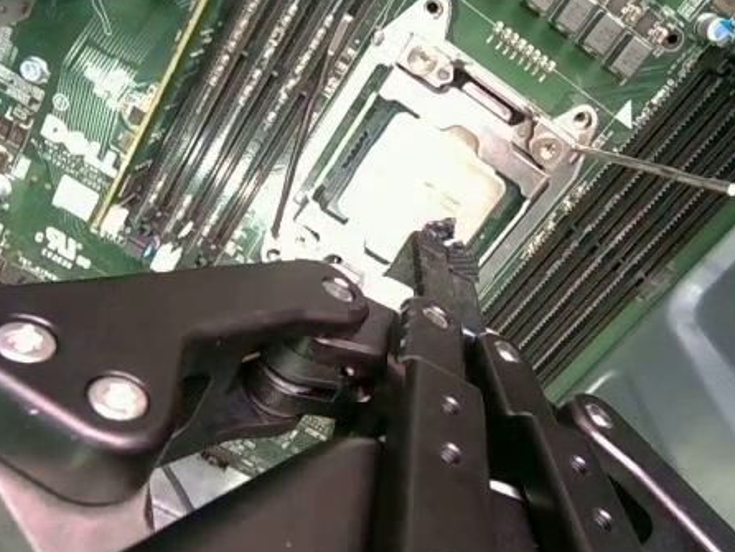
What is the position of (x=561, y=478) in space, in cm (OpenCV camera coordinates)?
(2.7, 2.8, 8.9)

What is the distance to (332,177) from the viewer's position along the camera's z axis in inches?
8.32

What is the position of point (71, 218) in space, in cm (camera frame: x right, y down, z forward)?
(-10.2, -2.0, 22.8)

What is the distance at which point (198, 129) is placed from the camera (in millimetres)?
206

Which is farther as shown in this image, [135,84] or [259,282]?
[135,84]

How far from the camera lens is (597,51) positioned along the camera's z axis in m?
0.185

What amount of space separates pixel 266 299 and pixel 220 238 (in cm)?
12.5

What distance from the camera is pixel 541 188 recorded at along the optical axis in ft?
0.679

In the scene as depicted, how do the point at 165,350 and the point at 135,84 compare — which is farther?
the point at 135,84

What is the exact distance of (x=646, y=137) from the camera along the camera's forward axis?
0.196 metres

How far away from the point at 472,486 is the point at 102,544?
0.043 m

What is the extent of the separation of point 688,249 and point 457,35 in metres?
0.103

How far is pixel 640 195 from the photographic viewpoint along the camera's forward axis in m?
0.204

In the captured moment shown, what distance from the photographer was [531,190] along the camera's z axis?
203mm

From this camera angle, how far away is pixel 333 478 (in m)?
0.081

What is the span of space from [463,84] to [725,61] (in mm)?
72
